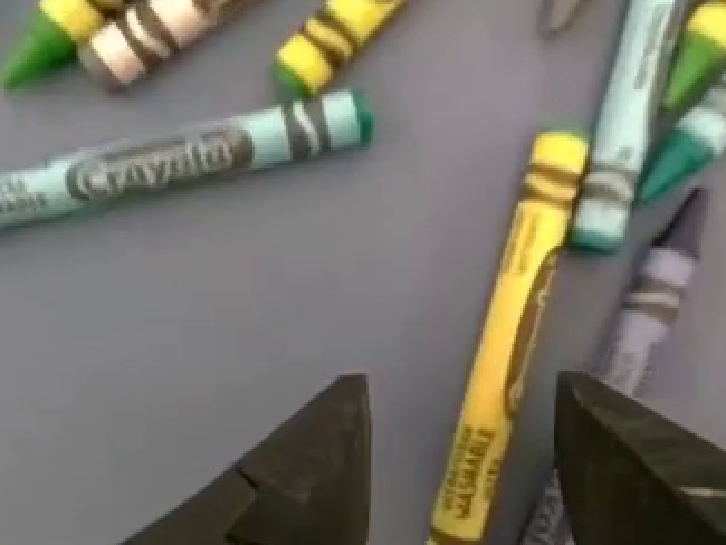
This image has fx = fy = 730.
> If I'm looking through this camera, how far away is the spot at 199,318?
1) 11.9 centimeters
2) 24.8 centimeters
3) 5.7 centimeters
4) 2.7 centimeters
1) 11.9 centimeters
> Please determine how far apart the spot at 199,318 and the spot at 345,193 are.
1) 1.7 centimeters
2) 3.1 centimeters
2) 3.1 centimeters
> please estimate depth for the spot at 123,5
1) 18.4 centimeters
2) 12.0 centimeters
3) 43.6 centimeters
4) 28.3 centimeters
2) 12.0 centimeters
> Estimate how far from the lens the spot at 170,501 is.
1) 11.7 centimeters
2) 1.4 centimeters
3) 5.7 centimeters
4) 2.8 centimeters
1) 11.7 centimeters
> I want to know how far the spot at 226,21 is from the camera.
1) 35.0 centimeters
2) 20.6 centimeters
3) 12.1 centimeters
3) 12.1 centimeters
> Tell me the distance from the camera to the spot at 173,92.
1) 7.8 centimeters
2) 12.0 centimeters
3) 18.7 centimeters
2) 12.0 centimeters
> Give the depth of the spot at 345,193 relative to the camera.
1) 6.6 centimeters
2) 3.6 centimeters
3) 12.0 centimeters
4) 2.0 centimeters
3) 12.0 centimeters
